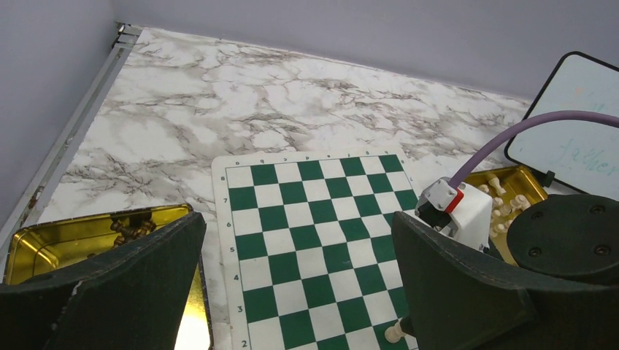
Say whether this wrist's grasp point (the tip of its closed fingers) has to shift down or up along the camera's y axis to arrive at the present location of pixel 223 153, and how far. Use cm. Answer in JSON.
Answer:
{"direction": "up", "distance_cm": 5.8}

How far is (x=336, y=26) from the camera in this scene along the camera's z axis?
0.645m

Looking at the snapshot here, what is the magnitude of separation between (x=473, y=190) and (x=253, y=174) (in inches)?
12.29

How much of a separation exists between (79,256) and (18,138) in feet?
0.596

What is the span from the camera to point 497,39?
2.206ft

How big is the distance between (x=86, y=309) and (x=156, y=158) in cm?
42.6

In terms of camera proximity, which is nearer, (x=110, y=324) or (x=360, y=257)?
(x=110, y=324)

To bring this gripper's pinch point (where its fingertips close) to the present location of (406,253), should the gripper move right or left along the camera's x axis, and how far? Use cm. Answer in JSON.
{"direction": "right", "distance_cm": 4.5}

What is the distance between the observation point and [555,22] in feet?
2.110

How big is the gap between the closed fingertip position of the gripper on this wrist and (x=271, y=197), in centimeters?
31.5

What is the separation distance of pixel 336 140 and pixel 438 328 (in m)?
0.473

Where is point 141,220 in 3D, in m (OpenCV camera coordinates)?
(-0.201, 0.049, 0.371)

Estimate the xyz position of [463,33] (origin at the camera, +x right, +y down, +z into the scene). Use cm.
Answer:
(31.9, -30.7, 65.9)

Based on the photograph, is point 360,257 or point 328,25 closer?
point 360,257

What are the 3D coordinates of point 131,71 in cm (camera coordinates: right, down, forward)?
(-31.1, -18.5, 54.0)

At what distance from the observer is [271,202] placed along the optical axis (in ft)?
1.492

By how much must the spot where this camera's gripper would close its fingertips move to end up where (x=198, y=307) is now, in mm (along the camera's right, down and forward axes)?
(-120, 126, 205)

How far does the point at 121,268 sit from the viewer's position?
0.083 metres

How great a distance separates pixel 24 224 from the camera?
1.236 feet

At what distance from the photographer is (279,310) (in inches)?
14.73

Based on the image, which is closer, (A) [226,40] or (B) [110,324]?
(B) [110,324]

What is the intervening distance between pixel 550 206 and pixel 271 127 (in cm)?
42.5

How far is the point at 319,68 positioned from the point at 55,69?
447 millimetres

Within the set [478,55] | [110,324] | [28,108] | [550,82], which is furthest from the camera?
[478,55]

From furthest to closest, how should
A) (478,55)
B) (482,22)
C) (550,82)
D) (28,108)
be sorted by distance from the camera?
(478,55), (482,22), (550,82), (28,108)

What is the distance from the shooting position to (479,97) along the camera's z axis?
73.8cm

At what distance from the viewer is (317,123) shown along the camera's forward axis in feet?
1.861
